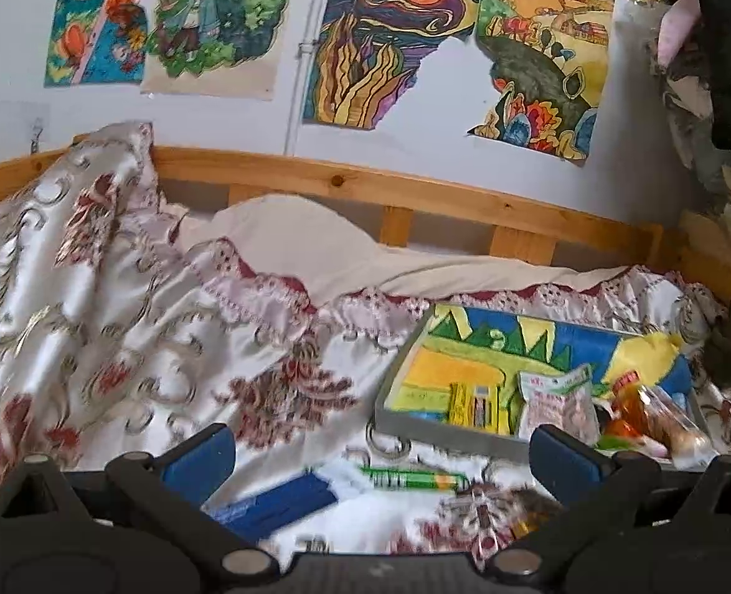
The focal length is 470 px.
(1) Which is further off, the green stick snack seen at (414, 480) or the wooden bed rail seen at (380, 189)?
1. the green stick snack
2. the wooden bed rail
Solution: 2.
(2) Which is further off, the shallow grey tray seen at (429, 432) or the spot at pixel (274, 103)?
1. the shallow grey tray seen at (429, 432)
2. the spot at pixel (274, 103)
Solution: 2.
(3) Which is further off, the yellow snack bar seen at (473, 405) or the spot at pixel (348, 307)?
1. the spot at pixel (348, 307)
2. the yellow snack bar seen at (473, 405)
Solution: 1.
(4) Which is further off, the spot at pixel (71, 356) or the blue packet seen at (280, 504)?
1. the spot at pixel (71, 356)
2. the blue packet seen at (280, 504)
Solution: 1.
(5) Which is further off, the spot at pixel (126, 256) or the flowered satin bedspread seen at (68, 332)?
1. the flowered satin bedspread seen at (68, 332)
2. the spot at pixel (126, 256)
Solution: 2.
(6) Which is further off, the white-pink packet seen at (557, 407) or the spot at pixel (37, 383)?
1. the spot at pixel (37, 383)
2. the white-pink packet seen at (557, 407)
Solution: 2.
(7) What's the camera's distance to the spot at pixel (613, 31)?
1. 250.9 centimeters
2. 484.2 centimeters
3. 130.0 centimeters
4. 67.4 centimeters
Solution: 4.
